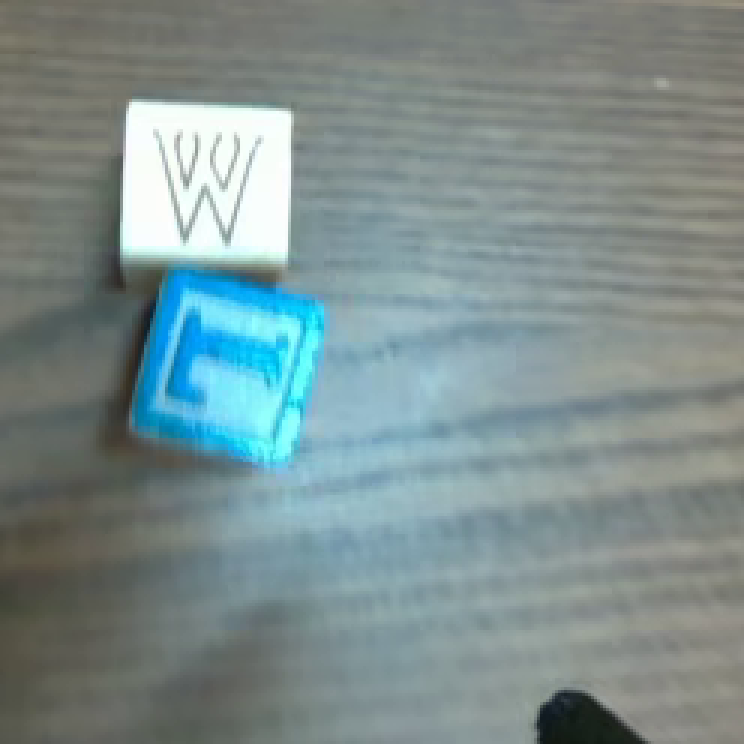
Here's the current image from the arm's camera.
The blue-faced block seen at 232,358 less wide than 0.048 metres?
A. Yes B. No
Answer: A
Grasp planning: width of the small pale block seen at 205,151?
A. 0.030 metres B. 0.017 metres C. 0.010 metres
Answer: A
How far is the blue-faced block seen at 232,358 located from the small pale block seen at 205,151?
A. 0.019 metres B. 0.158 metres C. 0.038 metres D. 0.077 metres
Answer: C
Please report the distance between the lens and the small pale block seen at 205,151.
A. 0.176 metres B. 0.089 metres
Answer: A
